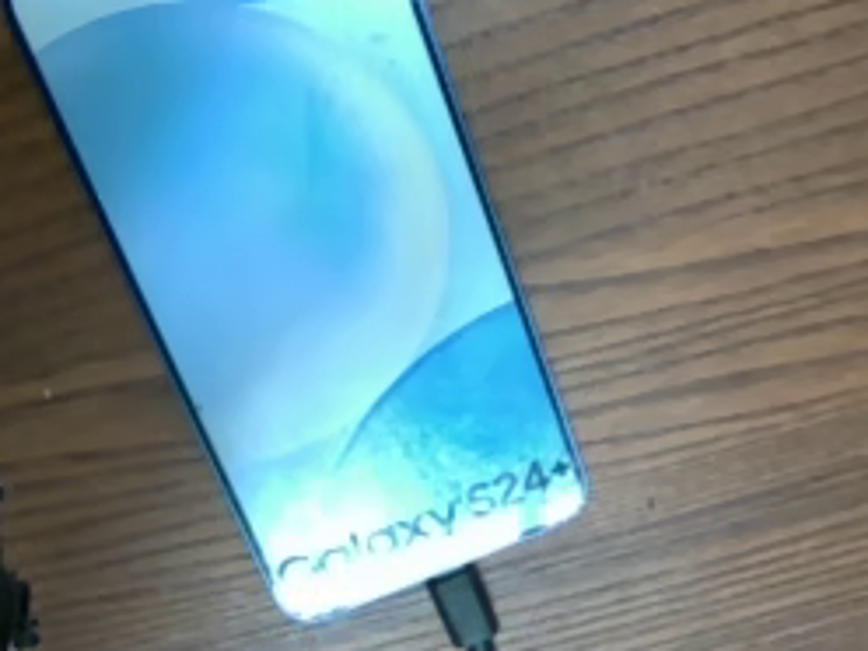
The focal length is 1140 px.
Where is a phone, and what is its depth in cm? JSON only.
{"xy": [222, 29], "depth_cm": 22.4}
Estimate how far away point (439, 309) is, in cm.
24.7
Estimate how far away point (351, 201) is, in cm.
23.7
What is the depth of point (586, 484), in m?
0.27
